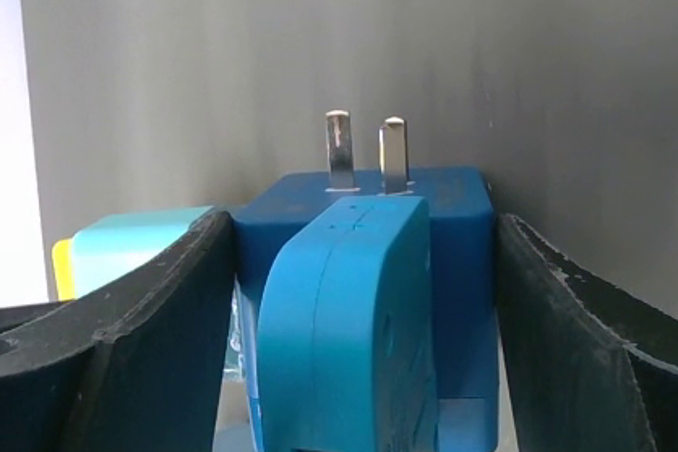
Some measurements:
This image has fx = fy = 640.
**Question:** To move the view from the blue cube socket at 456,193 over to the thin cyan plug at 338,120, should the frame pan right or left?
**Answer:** Left

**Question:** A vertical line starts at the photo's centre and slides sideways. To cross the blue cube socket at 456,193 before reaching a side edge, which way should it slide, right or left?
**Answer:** Right

